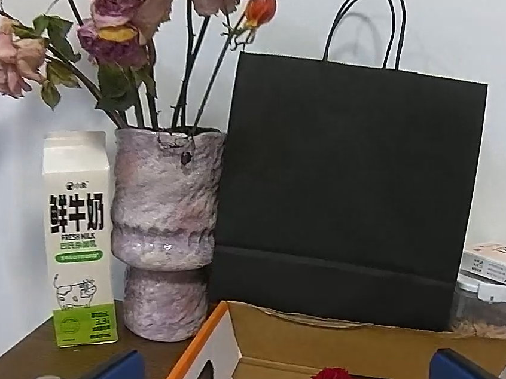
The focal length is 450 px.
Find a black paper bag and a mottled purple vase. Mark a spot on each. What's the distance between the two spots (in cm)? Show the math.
Black paper bag: pixel (348, 172), depth ≈ 42.9 cm
Mottled purple vase: pixel (165, 174), depth ≈ 43.2 cm
Gap across the image ≈ 18.1 cm
Depth gap = 43.2 − 42.9 = 0.3 cm
Straight-line distance = √(gap across the image² + depth gap²) = √(18.1² + 0.3²) = 18.1 cm
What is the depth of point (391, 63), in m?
0.497
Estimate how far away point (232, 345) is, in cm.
45.5
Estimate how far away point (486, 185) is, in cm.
52.0
